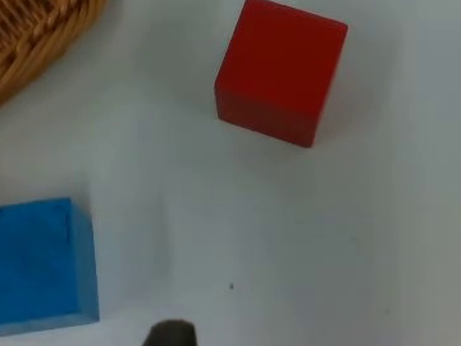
1. Quick check: width of the red block, in centimeters? No need to be exact.
about 5 centimeters
2. Quick one: depth of the red block, in centimeters? No need to be exact.
about 35 centimeters
